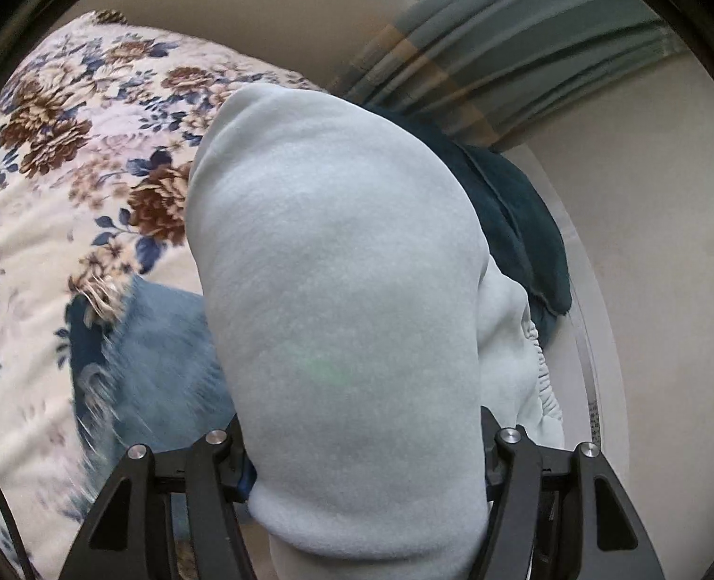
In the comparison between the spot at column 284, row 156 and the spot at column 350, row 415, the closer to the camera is the spot at column 350, row 415.
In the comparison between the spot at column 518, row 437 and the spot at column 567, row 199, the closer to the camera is the spot at column 518, row 437.
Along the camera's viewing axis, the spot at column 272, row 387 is 0.07 m out.
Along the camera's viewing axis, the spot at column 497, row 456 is 0.07 m out.
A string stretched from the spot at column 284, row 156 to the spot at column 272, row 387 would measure 0.07 m.
